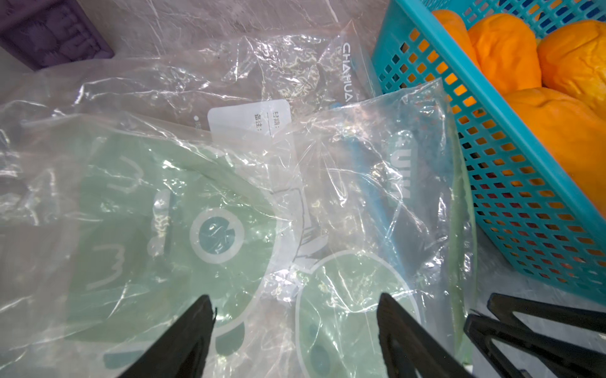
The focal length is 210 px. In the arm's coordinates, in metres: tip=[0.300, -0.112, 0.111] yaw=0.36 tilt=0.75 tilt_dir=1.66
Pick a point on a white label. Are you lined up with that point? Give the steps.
White label: at (262, 117)
Spot straight below the gripper: (270, 276)
Offset right in the image: about -0.013 m
Offset up in the image: about 0.129 m
Image right, in the arm's axes = (cos(yaw), sin(yaw)) = (cos(0.36), sin(0.36)) = (0.936, 0.352)
Image up, in the arm's axes = (-sin(yaw), cos(yaw)) = (-0.352, 0.936)
Move = offset right * image right + offset up * image up = -0.013 * (0.936, 0.352) + 0.129 * (-0.352, 0.936) = (-0.058, 0.116) m
Goal = tip + move = (0.300, -0.112) + (-0.058, 0.116) = (0.242, 0.004) m
Distance to move = sqrt((-0.058)^2 + 0.116^2) = 0.130 m
Lined up (within 0.02 m)? 0.130 >= 0.02, so no
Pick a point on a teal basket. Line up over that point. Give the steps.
Teal basket: at (539, 219)
Spot straight below the gripper: (270, 276)
Offset right in the image: about 0.210 m
Offset up in the image: about 0.043 m
Image right, in the arm's axes = (cos(yaw), sin(yaw)) = (cos(0.36), sin(0.36)) = (0.936, 0.352)
Image up, in the arm's axes = (-sin(yaw), cos(yaw)) = (-0.352, 0.936)
Move = offset right * image right + offset up * image up = 0.210 * (0.936, 0.352) + 0.043 * (-0.352, 0.936) = (0.181, 0.114) m
Goal = tip + move = (0.300, -0.112) + (0.181, 0.114) = (0.481, 0.002) m
Distance to move = sqrt(0.181^2 + 0.114^2) = 0.214 m
Lined up before moving (within 0.02 m)? 0.214 >= 0.02, so no
